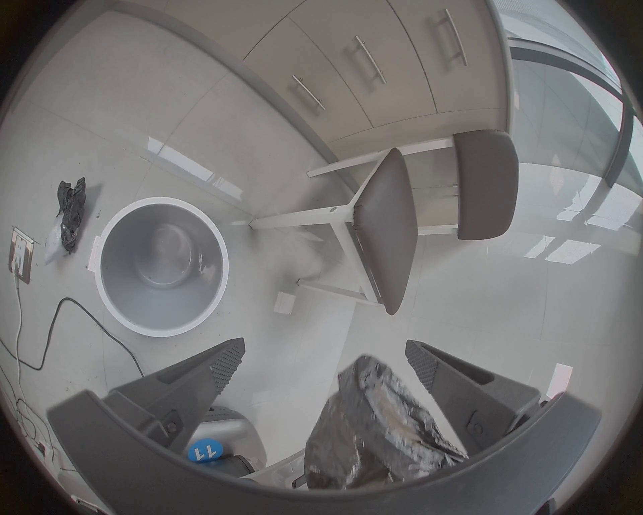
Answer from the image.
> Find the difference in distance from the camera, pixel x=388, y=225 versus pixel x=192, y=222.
65 mm
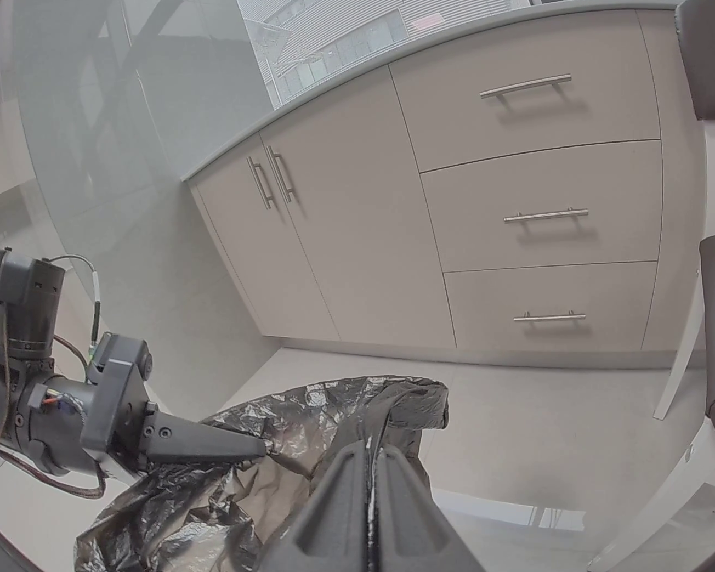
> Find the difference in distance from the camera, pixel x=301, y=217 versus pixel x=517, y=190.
272 mm
